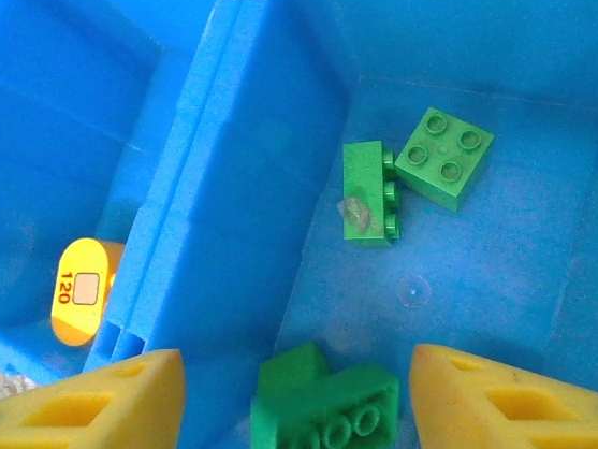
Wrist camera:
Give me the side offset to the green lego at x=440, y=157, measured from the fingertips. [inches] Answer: Right by 2.5 inches.
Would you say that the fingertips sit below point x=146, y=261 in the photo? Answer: Yes.
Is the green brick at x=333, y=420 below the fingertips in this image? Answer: Yes.
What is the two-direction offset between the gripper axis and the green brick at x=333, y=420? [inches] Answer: Right by 0.6 inches, then down by 2.7 inches.
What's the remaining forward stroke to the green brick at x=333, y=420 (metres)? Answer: 0.040 metres.
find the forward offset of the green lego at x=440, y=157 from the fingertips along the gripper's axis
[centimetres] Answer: 10.7 centimetres.
